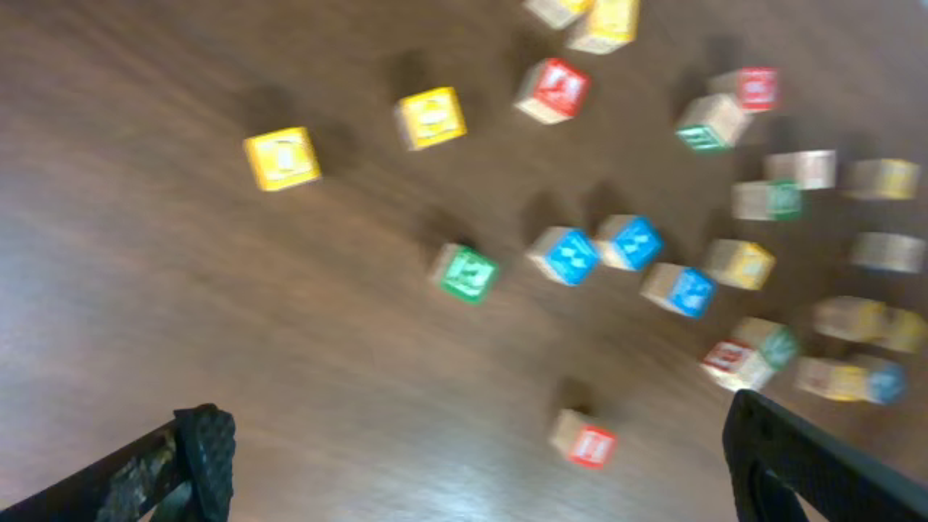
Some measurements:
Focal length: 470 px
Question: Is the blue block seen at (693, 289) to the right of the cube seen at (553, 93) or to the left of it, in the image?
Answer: right

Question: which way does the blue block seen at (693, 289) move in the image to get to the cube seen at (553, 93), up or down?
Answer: up

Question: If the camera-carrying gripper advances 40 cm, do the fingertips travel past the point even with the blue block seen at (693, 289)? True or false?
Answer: true

